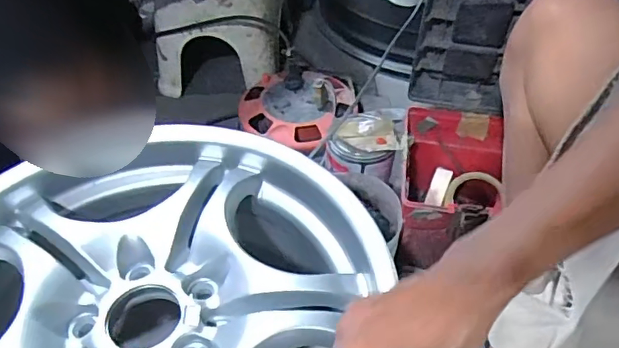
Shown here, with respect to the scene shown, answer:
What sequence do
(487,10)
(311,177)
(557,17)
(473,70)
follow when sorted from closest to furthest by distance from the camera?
(557,17) < (311,177) < (487,10) < (473,70)

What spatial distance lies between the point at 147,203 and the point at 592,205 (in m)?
0.48

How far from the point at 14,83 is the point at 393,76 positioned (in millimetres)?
669

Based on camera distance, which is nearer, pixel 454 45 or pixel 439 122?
pixel 454 45

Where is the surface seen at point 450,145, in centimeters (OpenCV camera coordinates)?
(21.7, -4.4, 79.9)

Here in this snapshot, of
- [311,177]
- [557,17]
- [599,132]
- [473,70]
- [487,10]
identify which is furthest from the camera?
[473,70]

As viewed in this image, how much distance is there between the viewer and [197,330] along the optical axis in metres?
0.47

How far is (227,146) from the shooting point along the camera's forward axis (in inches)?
23.85

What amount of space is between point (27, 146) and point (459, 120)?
2.354ft

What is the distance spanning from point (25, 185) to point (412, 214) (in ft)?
1.46

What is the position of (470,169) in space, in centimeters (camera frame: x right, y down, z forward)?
(25.2, -0.7, 81.8)

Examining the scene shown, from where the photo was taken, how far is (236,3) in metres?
0.86

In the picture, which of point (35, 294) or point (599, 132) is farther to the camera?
point (35, 294)

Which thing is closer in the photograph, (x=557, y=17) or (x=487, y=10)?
(x=557, y=17)

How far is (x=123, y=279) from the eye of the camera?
1.676 ft

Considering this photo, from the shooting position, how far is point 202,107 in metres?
1.01

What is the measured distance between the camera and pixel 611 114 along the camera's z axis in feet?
1.11

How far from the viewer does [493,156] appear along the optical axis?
2.616ft

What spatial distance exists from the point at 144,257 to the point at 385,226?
0.34 metres

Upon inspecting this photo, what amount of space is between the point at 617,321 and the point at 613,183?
0.418ft

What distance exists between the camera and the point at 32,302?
0.47 m

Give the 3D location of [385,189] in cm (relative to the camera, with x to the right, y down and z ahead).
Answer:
(10.9, 2.2, 74.3)

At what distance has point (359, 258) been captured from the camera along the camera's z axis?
0.52 meters
